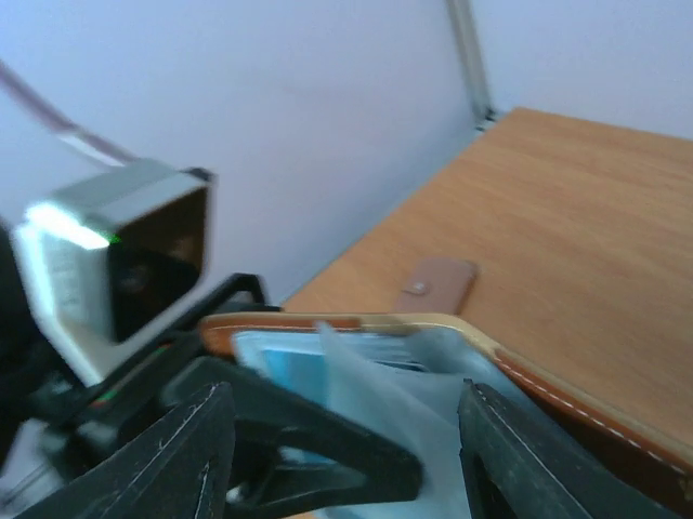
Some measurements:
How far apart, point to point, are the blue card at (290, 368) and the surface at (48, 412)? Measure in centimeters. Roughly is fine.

Close to 11 cm.

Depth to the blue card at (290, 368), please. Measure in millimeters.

The blue card at (290, 368) sits about 137 mm away.

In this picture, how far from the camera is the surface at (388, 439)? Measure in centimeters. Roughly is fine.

I'd say 13 cm.

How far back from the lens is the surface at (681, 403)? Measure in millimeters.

363 mm or so.

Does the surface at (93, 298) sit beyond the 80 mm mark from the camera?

yes

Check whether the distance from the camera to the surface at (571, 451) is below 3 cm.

no

